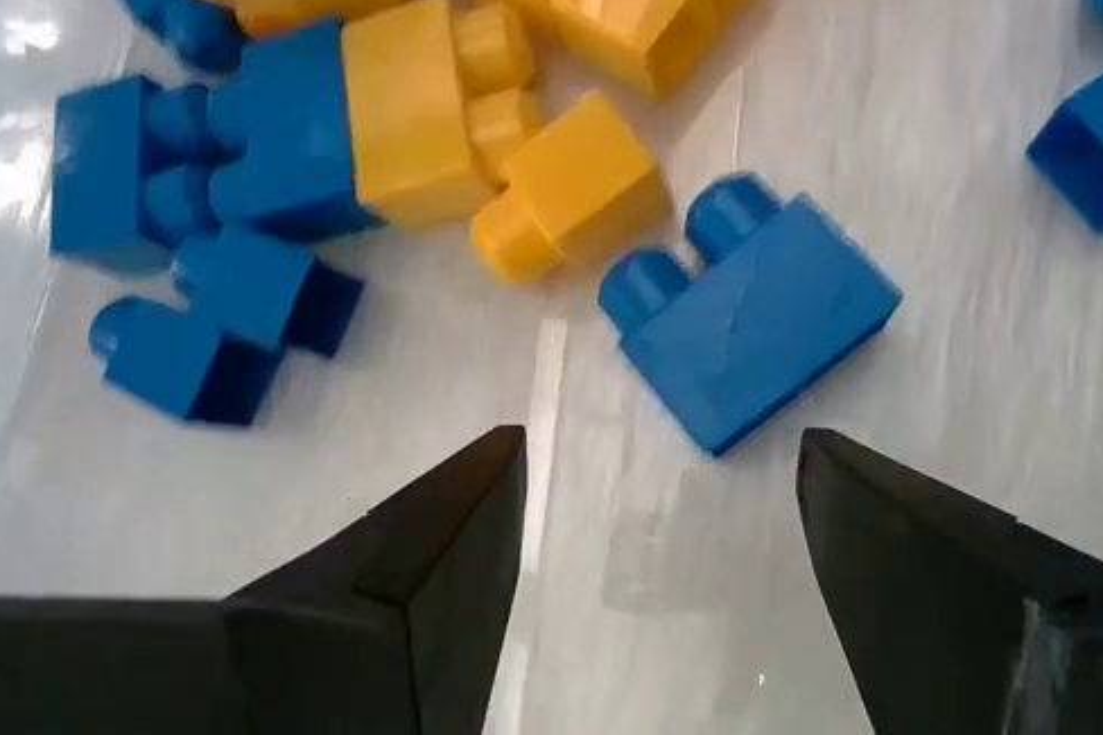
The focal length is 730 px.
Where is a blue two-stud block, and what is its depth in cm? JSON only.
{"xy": [258, 283], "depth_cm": 22.7}
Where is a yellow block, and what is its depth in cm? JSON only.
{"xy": [584, 200], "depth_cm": 20.9}
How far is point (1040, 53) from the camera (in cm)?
21.3
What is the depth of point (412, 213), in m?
0.237
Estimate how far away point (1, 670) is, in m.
0.036
